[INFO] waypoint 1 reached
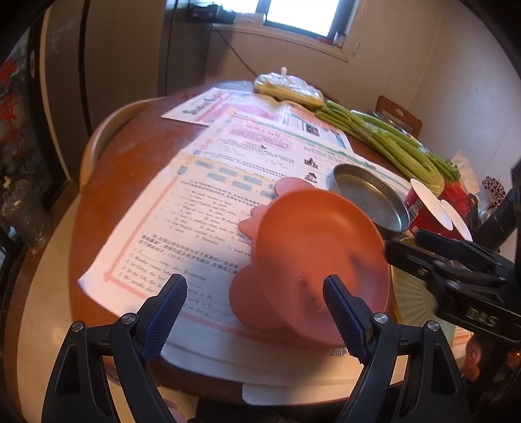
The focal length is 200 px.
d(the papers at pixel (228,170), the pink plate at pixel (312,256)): 13.8 cm
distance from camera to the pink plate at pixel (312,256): 17.4 cm
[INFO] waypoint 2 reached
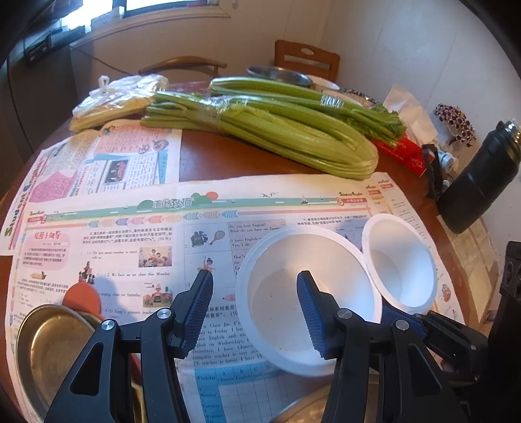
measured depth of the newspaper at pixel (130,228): 18.2 cm
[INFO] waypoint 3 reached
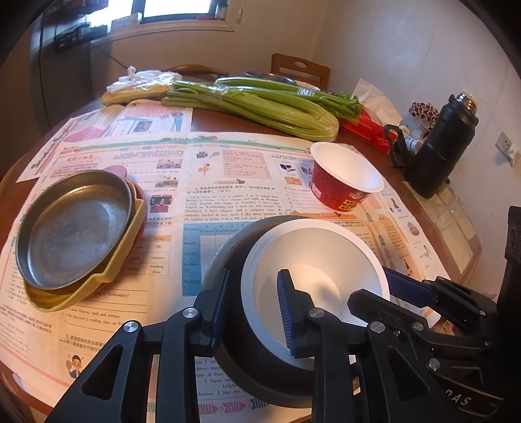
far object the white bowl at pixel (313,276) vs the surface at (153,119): the surface at (153,119)
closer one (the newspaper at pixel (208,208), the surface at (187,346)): the surface at (187,346)
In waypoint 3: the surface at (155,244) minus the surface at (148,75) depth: -22.1 cm
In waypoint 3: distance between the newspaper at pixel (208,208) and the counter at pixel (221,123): 21.9 cm
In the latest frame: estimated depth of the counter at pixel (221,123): 34.5 cm
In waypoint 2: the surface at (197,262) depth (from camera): 17.5 cm
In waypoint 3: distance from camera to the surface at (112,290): 13.2 cm
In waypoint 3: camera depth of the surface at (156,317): 13.0 cm
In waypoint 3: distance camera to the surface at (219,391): 10.4 cm
